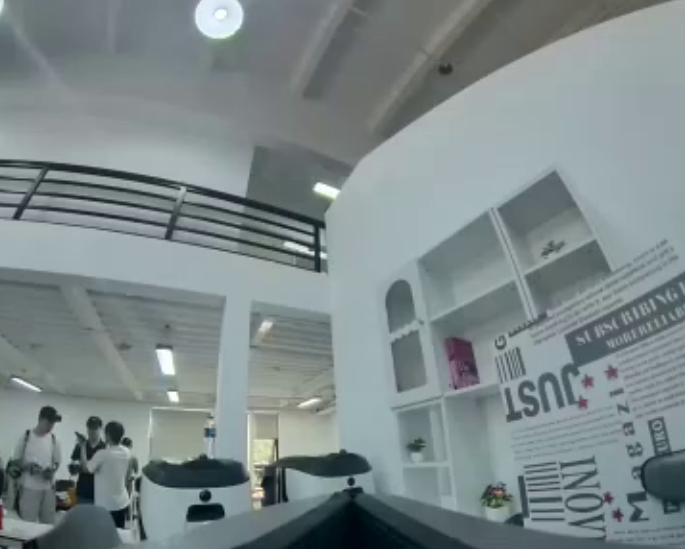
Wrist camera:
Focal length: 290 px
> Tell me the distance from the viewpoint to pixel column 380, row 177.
The depth is 8.2 feet.
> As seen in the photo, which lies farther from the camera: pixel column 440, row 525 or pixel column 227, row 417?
Pixel column 227, row 417, by depth.
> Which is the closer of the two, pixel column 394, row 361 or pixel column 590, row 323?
Pixel column 590, row 323 is closest.
